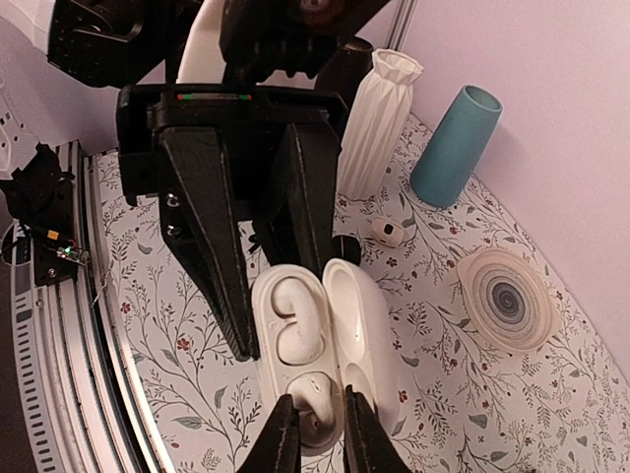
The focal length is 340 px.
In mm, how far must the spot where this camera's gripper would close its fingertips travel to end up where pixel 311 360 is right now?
16

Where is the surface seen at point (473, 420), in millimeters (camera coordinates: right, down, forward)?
(207, 243, 362)

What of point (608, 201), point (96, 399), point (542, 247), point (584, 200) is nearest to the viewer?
point (96, 399)

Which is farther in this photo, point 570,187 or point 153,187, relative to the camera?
point 570,187

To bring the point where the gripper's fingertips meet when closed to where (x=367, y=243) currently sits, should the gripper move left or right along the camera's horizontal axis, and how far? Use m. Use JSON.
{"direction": "right", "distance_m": 0.076}

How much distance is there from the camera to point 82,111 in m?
0.494

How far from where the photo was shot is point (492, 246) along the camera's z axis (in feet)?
1.814

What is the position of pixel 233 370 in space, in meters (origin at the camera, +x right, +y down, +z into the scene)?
(-0.095, 0.156, 0.359)

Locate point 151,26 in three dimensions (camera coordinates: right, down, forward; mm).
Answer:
(-95, -120, 152)

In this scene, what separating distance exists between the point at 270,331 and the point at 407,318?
1.248ft

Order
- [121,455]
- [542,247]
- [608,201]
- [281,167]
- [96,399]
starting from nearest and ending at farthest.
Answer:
[281,167]
[121,455]
[96,399]
[608,201]
[542,247]

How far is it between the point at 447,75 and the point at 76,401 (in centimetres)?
86.4

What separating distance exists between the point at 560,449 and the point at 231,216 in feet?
1.846

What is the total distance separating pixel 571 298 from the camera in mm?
515

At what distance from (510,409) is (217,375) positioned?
397 millimetres

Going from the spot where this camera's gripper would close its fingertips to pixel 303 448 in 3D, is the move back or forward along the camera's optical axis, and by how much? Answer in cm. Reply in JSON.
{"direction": "back", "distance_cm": 2.9}

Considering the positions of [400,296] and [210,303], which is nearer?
[210,303]

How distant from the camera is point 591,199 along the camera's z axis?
449mm

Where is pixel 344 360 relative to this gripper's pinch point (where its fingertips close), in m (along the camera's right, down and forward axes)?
(0.007, -0.014, 0.005)

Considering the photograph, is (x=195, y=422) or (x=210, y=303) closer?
(x=210, y=303)

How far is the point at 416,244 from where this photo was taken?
0.522m

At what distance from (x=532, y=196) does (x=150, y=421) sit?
28.21 inches

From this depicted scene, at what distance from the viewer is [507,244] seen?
1.846 ft

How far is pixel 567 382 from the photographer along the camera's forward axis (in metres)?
0.407

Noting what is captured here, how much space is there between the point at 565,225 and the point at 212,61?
645 mm

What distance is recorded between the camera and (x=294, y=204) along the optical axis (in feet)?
0.395

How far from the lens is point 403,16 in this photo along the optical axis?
2.164ft
